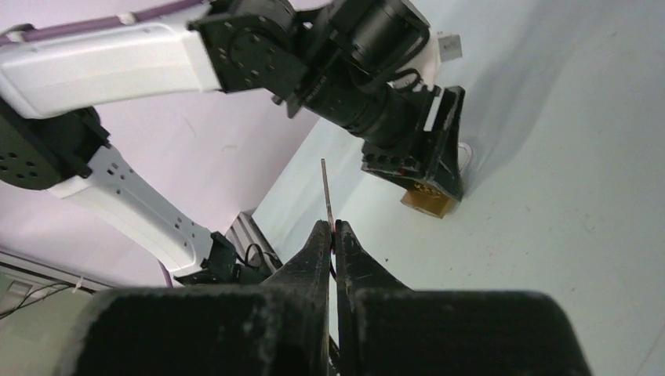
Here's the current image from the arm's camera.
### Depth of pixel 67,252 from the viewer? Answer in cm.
69.2 cm

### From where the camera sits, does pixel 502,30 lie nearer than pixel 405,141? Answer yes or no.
No

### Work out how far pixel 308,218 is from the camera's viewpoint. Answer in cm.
59.9 cm

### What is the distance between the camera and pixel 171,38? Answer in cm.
24.3 cm

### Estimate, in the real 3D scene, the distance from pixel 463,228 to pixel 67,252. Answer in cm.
77.3 cm

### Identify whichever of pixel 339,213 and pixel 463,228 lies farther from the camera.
Pixel 339,213

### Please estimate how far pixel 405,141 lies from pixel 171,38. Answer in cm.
21.3 cm

